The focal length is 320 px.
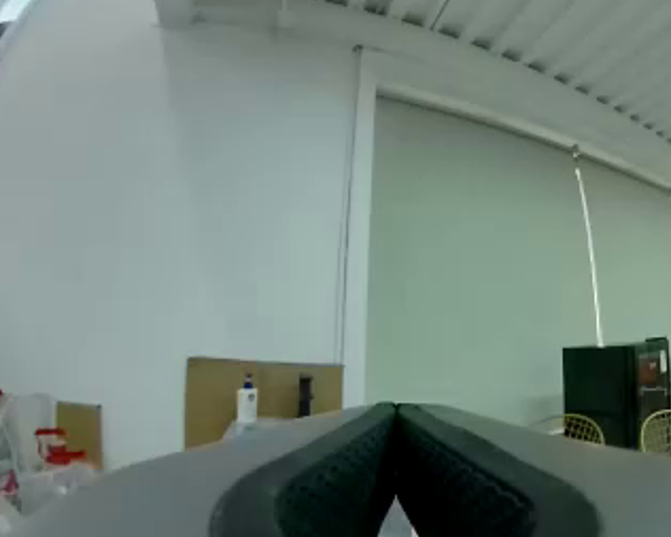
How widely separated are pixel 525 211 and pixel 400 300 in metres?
1.090

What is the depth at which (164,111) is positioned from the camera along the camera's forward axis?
53.44 inches

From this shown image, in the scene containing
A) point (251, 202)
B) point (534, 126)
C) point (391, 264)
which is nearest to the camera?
point (251, 202)

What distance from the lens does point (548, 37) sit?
1431 mm

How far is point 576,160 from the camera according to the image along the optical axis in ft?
6.701

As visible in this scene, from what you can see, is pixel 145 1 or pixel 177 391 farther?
pixel 145 1

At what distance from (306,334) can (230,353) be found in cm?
31.1

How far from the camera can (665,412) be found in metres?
0.928

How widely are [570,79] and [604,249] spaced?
135.0 cm

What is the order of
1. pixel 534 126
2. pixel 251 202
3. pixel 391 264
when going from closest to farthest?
pixel 251 202, pixel 391 264, pixel 534 126

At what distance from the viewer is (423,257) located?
5.370 feet

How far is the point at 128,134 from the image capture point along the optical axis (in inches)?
51.58

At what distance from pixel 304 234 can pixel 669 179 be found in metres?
3.734

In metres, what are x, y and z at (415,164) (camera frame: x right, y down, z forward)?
(0.448, -0.601, 1.734)

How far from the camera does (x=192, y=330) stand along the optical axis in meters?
1.241

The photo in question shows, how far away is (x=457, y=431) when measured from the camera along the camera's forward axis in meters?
0.084

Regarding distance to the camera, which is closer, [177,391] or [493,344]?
[177,391]

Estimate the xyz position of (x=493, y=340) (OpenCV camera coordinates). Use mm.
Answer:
(870, 419, 1628)

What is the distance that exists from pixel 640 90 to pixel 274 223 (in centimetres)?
290.8

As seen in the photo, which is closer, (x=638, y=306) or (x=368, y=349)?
(x=368, y=349)

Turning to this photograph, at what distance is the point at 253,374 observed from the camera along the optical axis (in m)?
1.235

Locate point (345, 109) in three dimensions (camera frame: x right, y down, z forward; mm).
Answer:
(31, -817, 1532)

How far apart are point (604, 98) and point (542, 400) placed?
2.402 meters
